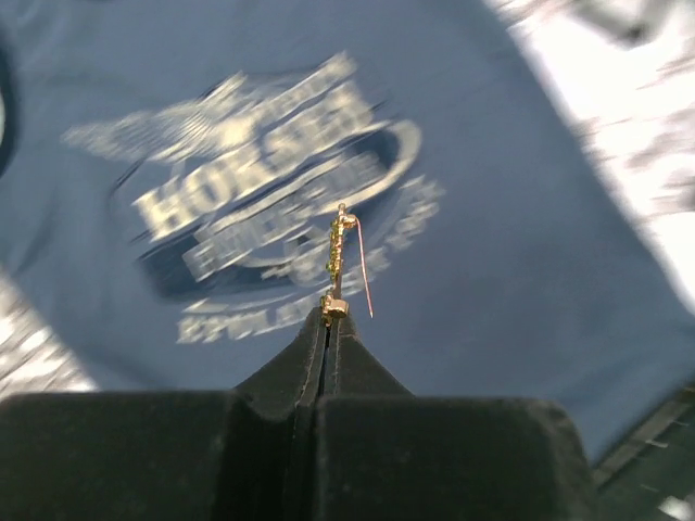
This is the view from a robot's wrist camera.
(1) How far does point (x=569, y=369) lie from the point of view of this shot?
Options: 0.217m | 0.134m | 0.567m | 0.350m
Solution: 0.350m
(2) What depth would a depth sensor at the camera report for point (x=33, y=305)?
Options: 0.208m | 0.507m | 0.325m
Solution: 0.325m
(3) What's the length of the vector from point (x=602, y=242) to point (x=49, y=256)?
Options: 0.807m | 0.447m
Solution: 0.447m
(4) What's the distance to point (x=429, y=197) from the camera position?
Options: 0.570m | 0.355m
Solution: 0.355m
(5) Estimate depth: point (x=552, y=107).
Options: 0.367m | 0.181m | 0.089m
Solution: 0.367m
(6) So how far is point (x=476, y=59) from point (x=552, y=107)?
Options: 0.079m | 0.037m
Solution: 0.079m
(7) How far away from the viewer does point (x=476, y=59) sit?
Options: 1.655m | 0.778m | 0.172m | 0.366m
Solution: 0.366m
